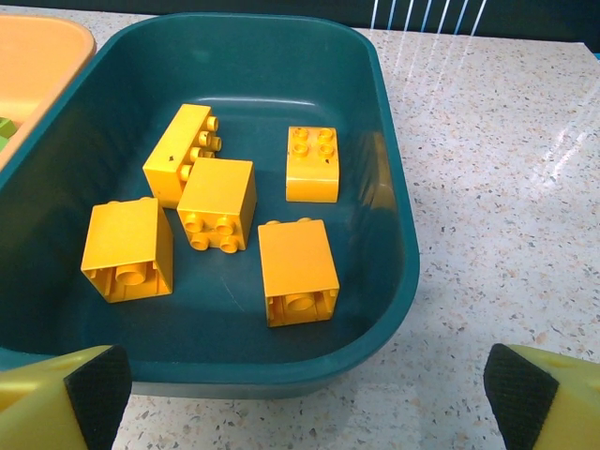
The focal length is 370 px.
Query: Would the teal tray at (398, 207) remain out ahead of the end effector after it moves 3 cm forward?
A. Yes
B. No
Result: A.
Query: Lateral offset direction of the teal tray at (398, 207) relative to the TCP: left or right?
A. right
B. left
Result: A.
